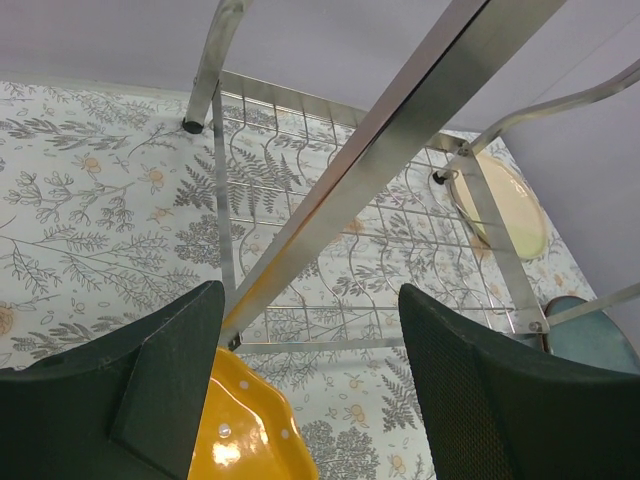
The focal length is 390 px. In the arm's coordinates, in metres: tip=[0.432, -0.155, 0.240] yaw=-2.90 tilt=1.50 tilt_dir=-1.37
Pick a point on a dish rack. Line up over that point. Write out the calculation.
Dish rack: at (385, 164)
Going straight down, the gripper lands at: (185, 405)
Offset right in the image ~ 0.003 m
Offset up in the image ~ 0.024 m
Image right, in the arm's axes = (cos(yaw), sin(yaw)) = (cos(-2.90), sin(-2.90)) = (-0.971, -0.239)
Image up, in the arm's axes = (-sin(yaw), cos(yaw)) = (0.239, -0.971)
Move = offset right * image right + offset up * image up = 0.003 * (-0.971, -0.239) + 0.024 * (0.239, -0.971) = (0.003, -0.024) m
Goal = tip + move = (0.432, -0.155) + (0.003, -0.024) = (0.435, -0.179) m
Length of the move = sqrt(0.003**2 + (-0.024)**2) = 0.024 m
Already lined up (within 0.02 m)? 0.024 >= 0.02, so no
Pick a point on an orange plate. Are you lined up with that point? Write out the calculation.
Orange plate: at (250, 439)
Going straight down, the gripper lands at: (185, 405)
Offset right in the image ~ 0.034 m
Offset up in the image ~ -0.030 m
Image right, in the arm's axes = (cos(yaw), sin(yaw)) = (cos(-2.90), sin(-2.90)) = (-0.971, -0.239)
Image up, in the arm's axes = (-sin(yaw), cos(yaw)) = (0.239, -0.971)
Move = offset right * image right + offset up * image up = 0.034 * (-0.971, -0.239) + (-0.030) * (0.239, -0.971) = (-0.040, 0.021) m
Goal = tip + move = (0.432, -0.155) + (-0.040, 0.021) = (0.392, -0.134) m
Length of the move = sqrt((-0.040)**2 + 0.021**2) = 0.045 m
Lined up (within 0.02 m)? 0.045 >= 0.02, so no
